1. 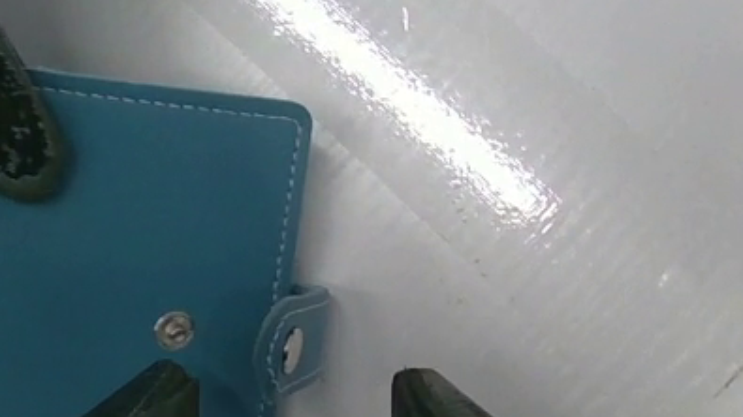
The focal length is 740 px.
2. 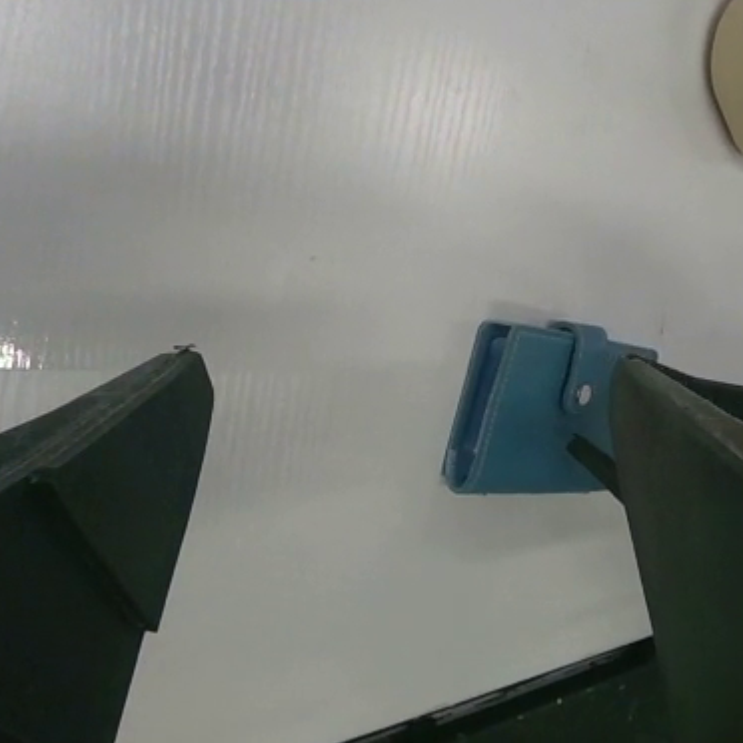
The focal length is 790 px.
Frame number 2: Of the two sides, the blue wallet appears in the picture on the right.
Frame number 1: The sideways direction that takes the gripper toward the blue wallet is left.
